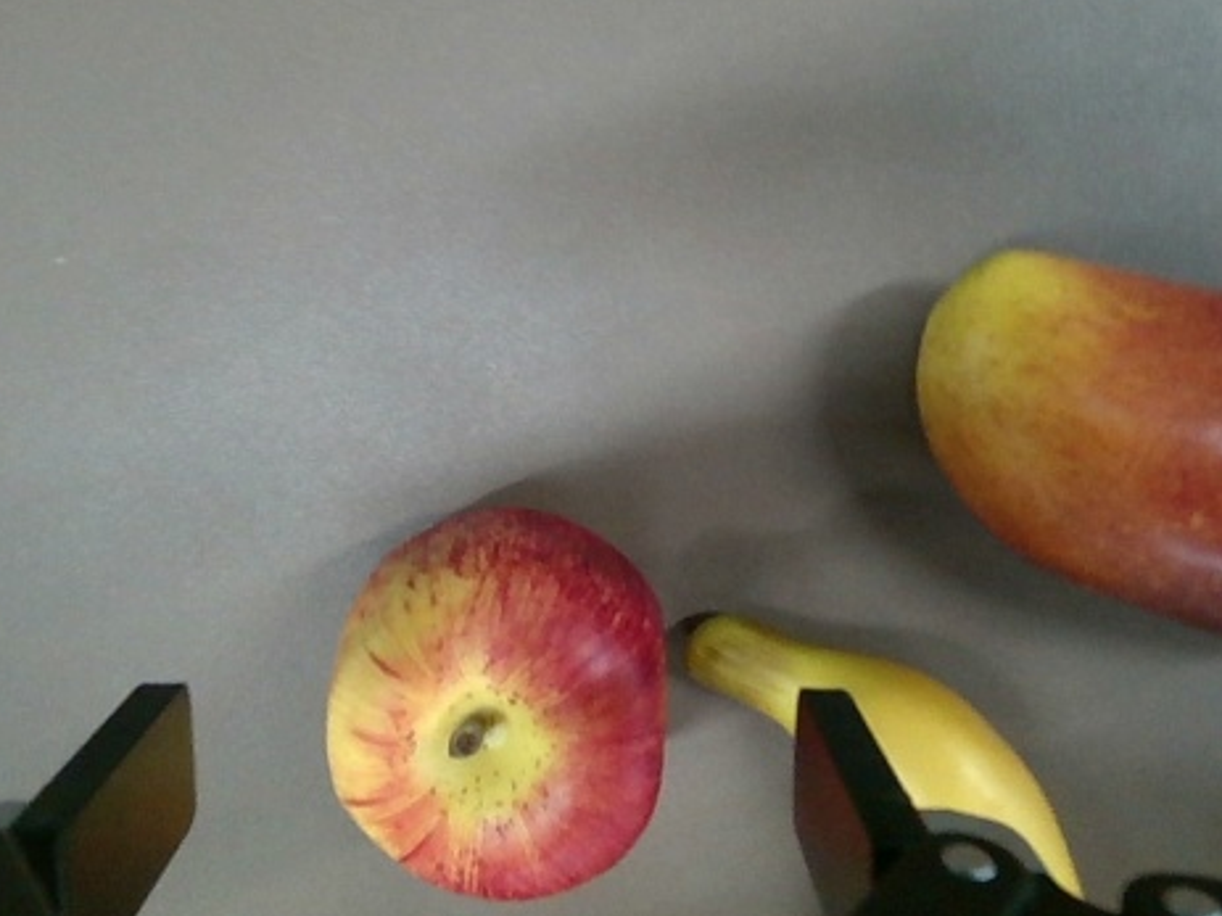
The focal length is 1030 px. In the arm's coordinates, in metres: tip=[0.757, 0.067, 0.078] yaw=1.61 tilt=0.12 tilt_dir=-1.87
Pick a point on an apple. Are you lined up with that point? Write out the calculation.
Apple: pixel (500, 674)
Going straight down, the gripper lands at: (513, 693)
Offset right in the picture: about -0.003 m
Offset up in the picture: about 0.003 m
Picture right, in the arm's axes = (cos(yaw), sin(yaw)) = (cos(1.61), sin(1.61)) = (-0.039, 0.999)
Picture up, in the arm's axes = (-sin(yaw), cos(yaw)) = (-0.999, -0.039)
Move = offset right * picture right + offset up * picture up = -0.003 * (-0.039, 0.999) + 0.003 * (-0.999, -0.039) = (-0.003, -0.003) m
Target = tip + move = (0.757, 0.067) + (-0.003, -0.003) = (0.754, 0.064) m
Distance to move = sqrt((-0.003)^2 + (-0.003)^2) = 0.004 m
Lined up (within 0.02 m)? 0.004 < 0.02, so yes
